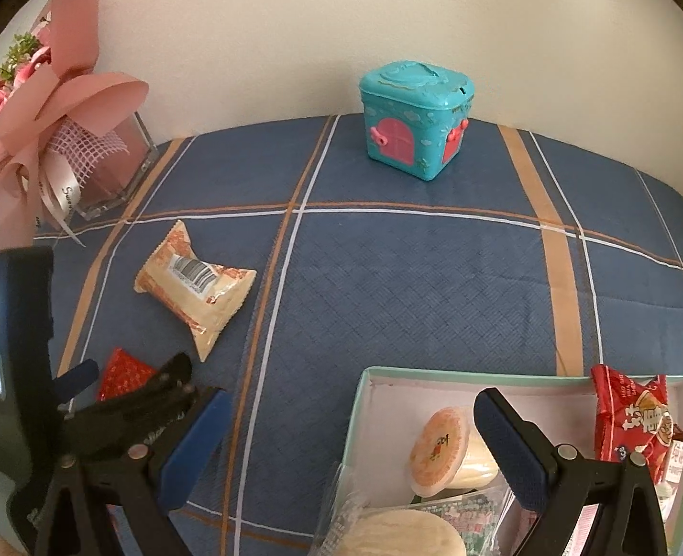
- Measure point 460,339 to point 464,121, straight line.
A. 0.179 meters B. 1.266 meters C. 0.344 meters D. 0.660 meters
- A
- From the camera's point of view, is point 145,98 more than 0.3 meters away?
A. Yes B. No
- B
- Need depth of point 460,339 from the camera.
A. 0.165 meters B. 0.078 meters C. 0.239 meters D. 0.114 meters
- A
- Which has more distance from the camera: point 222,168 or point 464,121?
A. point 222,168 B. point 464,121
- A
